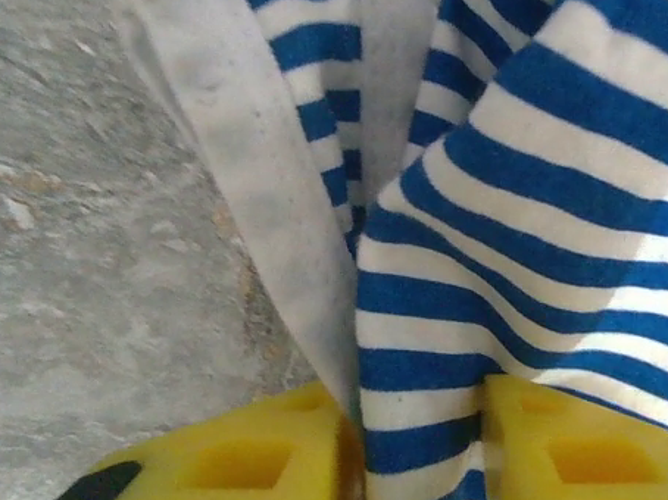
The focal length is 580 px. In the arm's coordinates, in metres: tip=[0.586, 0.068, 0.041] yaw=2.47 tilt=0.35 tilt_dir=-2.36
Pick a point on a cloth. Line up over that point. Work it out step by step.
Cloth: at (608, 168)
Spot straight below the gripper: (419, 407)
Gap right in the picture: about 0.020 m
Gap up in the picture: about 0.040 m
Picture right, in the arm's axes = (cos(yaw), sin(yaw)) = (cos(2.47), sin(2.47)) = (-0.783, 0.622)
Picture up, in the arm's axes = (-sin(yaw), cos(yaw)) = (-0.622, -0.783)
Move = gap right * picture right + gap up * picture up = 0.020 * (-0.783, 0.622) + 0.040 * (-0.622, -0.783) = (-0.041, -0.019) m
Goal = tip + move = (0.586, 0.068) + (-0.041, -0.019) = (0.545, 0.049) m
Length of the move = sqrt((-0.041)^2 + (-0.019)^2) = 0.045 m
Lined up before the move (within 0.02 m)? 0.045 >= 0.02, so no
